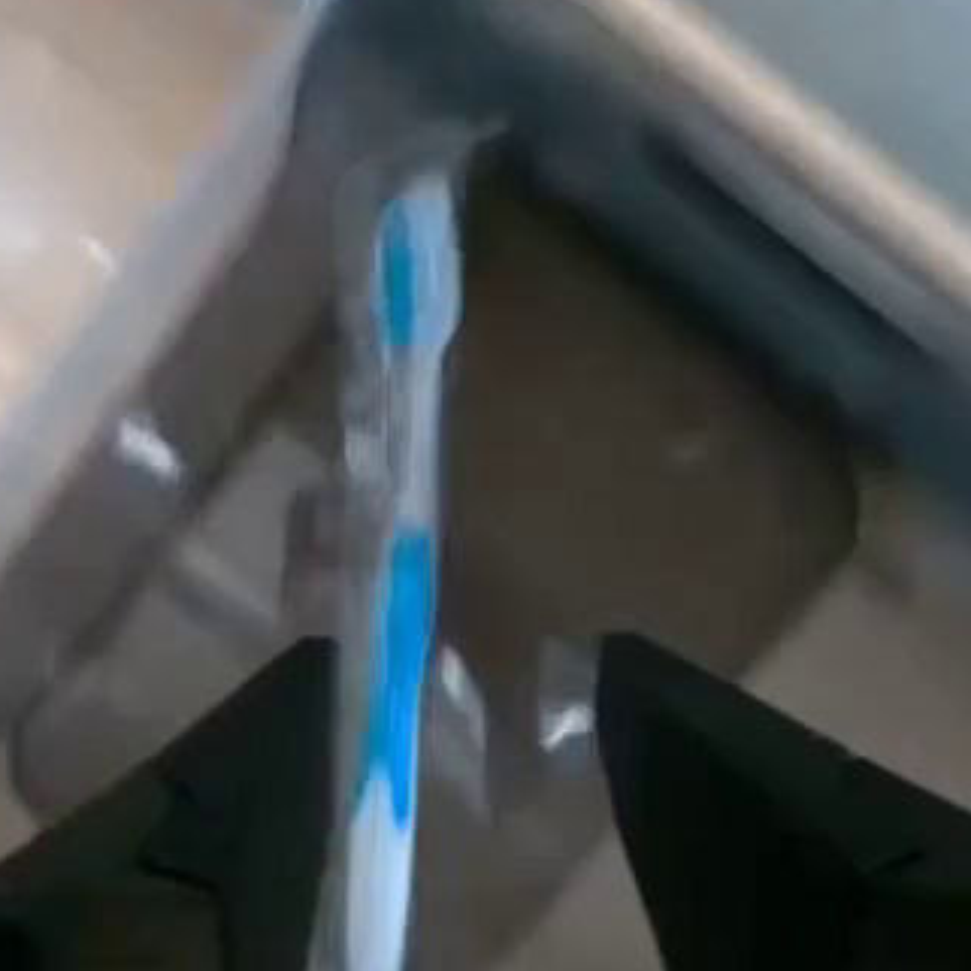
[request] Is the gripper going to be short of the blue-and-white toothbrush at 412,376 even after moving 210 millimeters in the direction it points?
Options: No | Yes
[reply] No
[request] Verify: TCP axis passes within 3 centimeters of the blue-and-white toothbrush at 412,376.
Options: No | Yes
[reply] Yes
